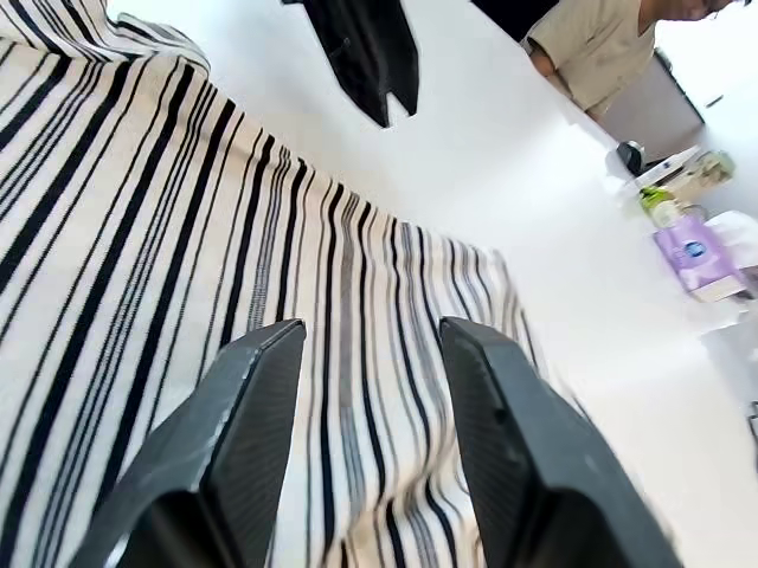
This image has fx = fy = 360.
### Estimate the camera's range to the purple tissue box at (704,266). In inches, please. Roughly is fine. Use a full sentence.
From the lens, the purple tissue box at (704,266) is about 22 in away.

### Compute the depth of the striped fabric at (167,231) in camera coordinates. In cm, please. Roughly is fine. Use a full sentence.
The range from the camera to the striped fabric at (167,231) is 14 cm.

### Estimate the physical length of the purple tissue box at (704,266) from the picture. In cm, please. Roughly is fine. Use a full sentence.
The longest measurement of the purple tissue box at (704,266) is around 15 cm.

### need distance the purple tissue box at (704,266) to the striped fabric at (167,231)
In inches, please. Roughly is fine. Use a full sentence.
The estimated distance from the striped fabric at (167,231) to the purple tissue box at (704,266) is 29 in.

